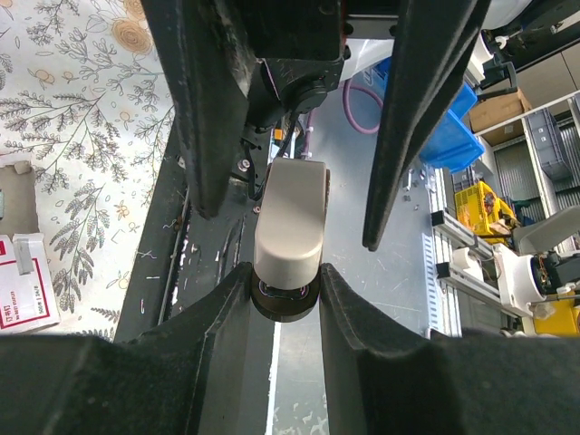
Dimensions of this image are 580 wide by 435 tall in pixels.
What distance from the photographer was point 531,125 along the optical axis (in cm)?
388.6

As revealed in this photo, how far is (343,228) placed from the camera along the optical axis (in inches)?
20.37

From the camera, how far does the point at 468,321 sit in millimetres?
726

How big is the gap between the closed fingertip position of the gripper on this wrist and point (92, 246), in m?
0.212

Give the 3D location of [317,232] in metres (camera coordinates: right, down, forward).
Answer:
(0.008, 0.003, 0.113)

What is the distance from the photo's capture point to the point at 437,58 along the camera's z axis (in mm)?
86

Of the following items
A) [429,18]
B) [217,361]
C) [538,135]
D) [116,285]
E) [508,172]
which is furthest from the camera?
[508,172]

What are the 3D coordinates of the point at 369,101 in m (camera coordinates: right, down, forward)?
(0.147, -0.232, 0.672)

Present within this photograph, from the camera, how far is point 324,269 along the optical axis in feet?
0.421

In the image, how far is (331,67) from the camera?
0.329 m

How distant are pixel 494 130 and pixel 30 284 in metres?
4.784

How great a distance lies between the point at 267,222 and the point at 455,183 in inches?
145.67

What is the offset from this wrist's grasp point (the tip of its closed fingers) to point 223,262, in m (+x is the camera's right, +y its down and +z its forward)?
(-0.068, 0.023, 0.217)

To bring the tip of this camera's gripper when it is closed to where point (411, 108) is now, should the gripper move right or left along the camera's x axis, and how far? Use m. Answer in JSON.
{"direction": "right", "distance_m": 0.035}

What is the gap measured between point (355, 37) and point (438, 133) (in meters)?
0.628

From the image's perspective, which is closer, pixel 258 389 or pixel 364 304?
pixel 364 304

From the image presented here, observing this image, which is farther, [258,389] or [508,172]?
[508,172]

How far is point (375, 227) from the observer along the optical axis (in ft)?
0.355

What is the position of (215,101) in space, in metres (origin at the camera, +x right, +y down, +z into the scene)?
(-0.026, -0.041, 0.119)

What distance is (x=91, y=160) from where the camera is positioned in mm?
305

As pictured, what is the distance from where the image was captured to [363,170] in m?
0.601

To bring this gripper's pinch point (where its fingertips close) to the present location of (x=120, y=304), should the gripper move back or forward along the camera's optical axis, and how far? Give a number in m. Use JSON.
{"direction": "forward", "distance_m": 0.141}

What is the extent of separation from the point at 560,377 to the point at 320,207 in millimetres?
93

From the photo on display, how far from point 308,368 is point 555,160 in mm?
4331

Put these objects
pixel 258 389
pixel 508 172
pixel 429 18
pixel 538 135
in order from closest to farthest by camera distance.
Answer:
pixel 429 18, pixel 258 389, pixel 538 135, pixel 508 172

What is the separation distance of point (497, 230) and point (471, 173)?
60.6 centimetres

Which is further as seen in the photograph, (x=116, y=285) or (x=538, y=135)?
(x=538, y=135)
